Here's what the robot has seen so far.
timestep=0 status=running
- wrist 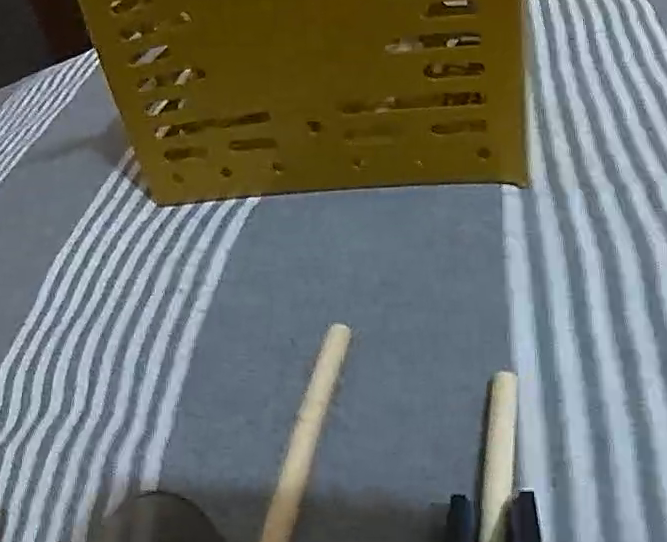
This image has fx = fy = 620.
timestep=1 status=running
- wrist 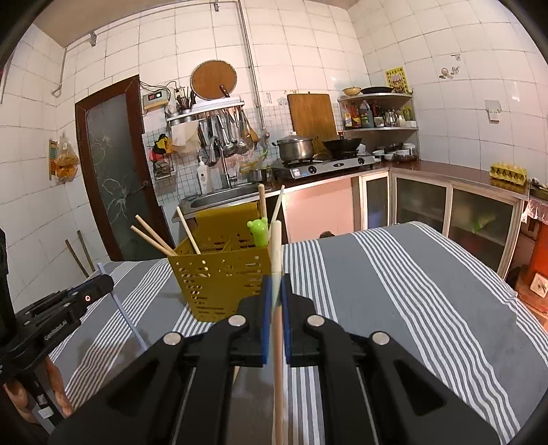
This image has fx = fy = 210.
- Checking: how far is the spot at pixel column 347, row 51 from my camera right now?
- 160.1 centimetres.
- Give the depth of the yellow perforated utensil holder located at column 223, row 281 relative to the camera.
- 27.6 centimetres.
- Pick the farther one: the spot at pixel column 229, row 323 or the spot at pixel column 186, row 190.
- The spot at pixel column 186, row 190.
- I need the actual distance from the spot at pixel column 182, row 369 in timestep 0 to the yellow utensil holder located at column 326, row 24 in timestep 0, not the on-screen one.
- 11.3 centimetres.
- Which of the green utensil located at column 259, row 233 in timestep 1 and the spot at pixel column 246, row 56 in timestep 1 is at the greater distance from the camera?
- The spot at pixel column 246, row 56 in timestep 1.
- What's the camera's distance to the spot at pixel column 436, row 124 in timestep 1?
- 128.5 centimetres.
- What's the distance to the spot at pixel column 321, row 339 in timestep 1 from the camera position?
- 6.9 centimetres.
